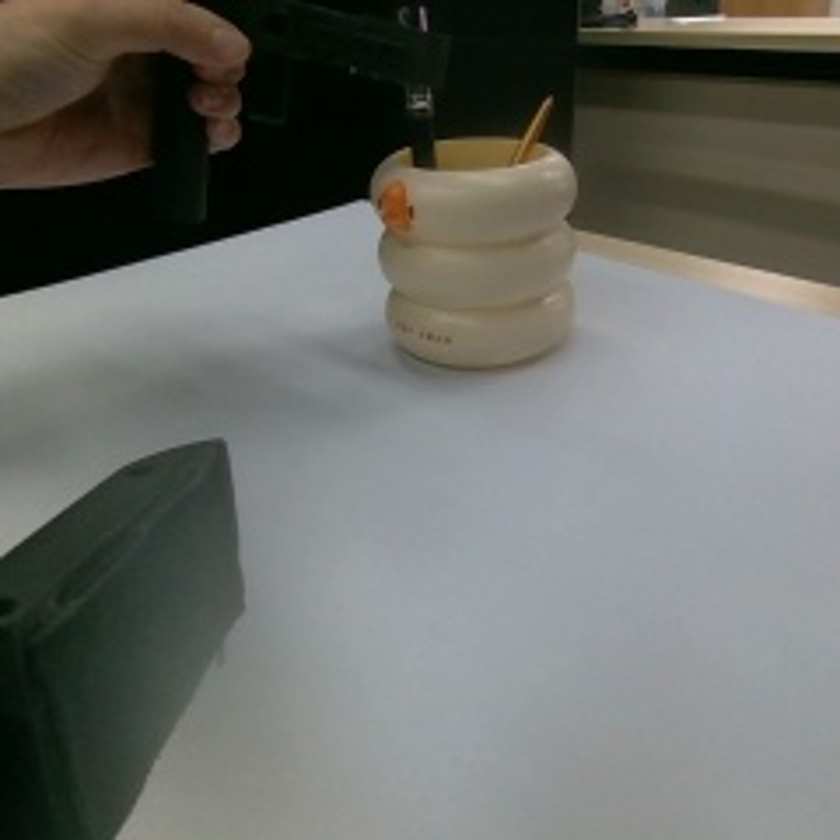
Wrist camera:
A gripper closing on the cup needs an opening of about 0.09 meters.
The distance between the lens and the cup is 0.35 meters.
